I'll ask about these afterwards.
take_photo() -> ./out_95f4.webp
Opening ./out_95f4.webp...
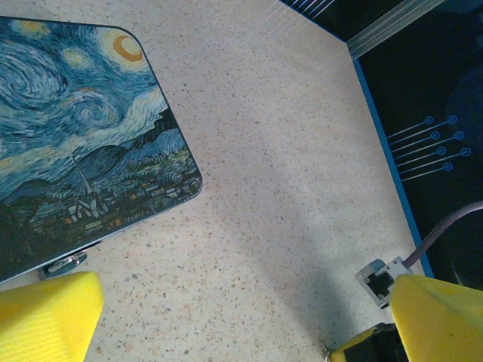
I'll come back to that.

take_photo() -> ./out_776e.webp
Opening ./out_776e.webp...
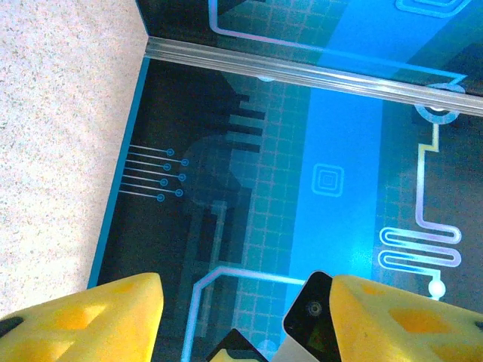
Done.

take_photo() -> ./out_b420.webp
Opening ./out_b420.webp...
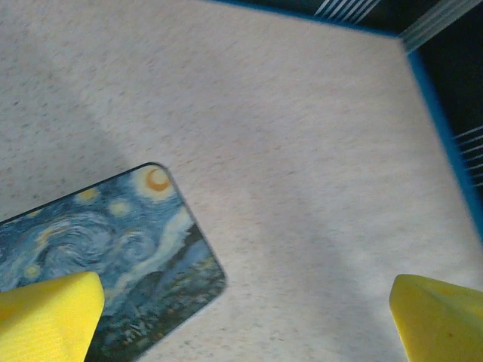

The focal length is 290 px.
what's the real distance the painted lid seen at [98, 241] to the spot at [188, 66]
around 26.6 centimeters

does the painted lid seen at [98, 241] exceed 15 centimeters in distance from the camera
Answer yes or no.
yes

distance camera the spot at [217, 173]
around 36.1 centimeters

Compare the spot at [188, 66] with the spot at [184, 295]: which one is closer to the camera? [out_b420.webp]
the spot at [184, 295]

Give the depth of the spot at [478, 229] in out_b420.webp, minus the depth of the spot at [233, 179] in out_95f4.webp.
23.8 centimeters

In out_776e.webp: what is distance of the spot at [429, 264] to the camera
around 70.2 centimeters

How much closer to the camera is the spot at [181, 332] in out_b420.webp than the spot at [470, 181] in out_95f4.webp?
30.3 centimeters

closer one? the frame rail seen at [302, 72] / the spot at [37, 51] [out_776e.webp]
the spot at [37, 51]

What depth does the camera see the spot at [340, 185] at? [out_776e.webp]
around 72.0 centimeters

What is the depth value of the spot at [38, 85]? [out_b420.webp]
around 30.4 centimeters

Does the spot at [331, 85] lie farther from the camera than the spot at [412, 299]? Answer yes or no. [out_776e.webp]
yes

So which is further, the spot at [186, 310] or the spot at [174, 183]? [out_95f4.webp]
the spot at [186, 310]

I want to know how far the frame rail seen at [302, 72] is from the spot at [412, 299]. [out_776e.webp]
around 74.9 centimeters

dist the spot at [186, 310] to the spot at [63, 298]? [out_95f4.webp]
around 18.8 centimeters

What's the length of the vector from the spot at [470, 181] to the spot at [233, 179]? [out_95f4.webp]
around 54.5 centimeters

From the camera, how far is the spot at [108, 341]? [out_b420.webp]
around 20.1 centimeters

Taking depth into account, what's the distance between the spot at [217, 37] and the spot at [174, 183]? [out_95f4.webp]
around 28.2 centimeters

